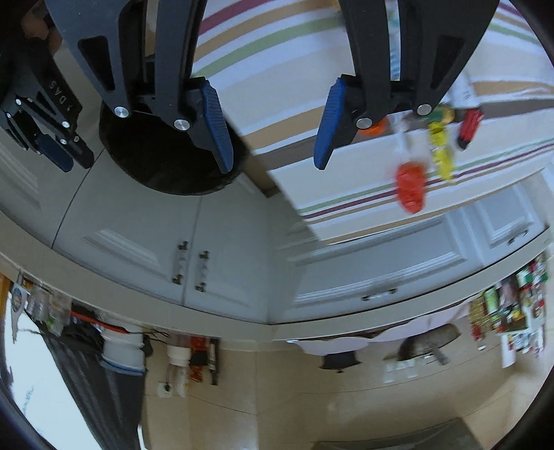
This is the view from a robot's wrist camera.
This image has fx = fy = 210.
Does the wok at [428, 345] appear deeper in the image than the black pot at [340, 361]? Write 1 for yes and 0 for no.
0

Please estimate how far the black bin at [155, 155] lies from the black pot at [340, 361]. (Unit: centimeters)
99.5

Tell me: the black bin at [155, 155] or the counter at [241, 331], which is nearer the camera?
black bin

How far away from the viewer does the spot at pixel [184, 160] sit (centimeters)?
40.5

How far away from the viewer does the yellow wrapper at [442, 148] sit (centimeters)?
19.8

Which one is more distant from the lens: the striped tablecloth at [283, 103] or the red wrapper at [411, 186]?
red wrapper

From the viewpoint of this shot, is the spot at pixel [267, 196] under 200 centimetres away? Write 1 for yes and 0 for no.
1

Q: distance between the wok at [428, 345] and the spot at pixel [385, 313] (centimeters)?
29.7

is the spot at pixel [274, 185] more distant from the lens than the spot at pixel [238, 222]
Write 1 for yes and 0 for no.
1

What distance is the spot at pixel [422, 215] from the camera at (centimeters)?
35.6

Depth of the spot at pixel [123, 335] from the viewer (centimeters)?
51.6

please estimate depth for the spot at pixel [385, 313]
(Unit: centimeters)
54.1

